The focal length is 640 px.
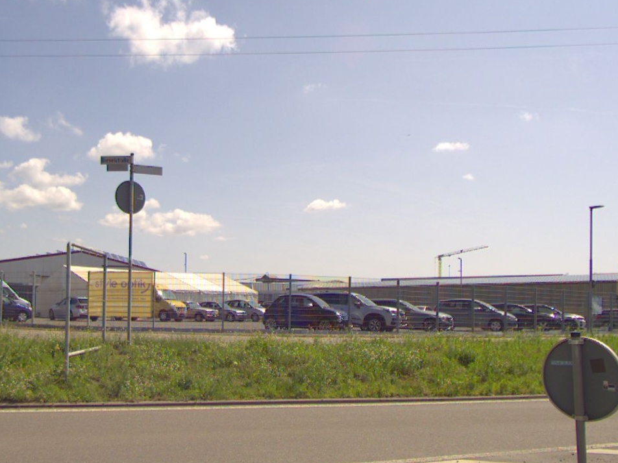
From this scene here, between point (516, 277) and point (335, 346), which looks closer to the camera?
point (335, 346)

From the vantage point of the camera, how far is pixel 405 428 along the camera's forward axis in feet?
26.0

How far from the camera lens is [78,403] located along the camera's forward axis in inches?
321

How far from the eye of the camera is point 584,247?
36.7 metres

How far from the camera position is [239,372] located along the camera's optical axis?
1029cm

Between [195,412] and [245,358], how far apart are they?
100 inches

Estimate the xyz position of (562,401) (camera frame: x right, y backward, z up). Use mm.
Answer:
(1876, -5149, -1248)

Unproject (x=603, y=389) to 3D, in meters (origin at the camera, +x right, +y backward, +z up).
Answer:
(2.07, -4.97, -1.11)

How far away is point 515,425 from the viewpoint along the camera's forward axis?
8.57 metres

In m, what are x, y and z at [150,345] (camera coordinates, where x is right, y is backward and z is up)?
(-2.82, -11.02, -1.93)

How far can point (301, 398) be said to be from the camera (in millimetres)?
9587

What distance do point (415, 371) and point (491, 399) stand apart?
138cm

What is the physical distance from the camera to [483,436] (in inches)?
299

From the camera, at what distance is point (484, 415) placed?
9.18 meters

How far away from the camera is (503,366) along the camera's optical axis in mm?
12817

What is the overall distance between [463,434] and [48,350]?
6.63m

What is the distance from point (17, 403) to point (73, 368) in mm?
1029

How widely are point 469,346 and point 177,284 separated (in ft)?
123

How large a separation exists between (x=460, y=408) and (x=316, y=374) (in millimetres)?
2237

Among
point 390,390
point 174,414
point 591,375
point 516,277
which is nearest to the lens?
point 591,375

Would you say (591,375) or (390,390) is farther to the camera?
(390,390)

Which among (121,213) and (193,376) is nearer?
(193,376)

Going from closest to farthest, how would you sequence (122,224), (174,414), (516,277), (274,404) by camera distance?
(174,414)
(274,404)
(122,224)
(516,277)
